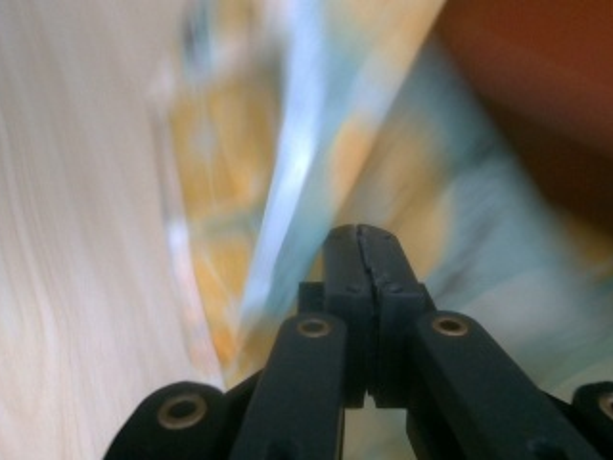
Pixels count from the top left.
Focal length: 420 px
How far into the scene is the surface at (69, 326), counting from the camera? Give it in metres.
0.145
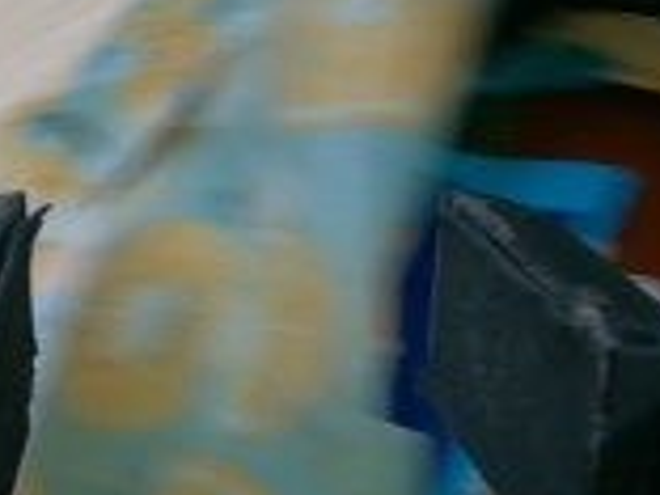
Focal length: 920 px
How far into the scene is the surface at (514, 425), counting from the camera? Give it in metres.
0.091
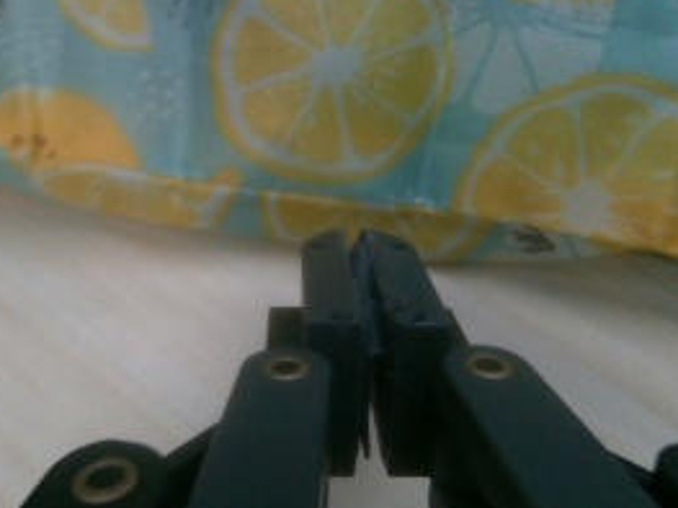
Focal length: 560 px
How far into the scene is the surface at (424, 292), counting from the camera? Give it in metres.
0.084
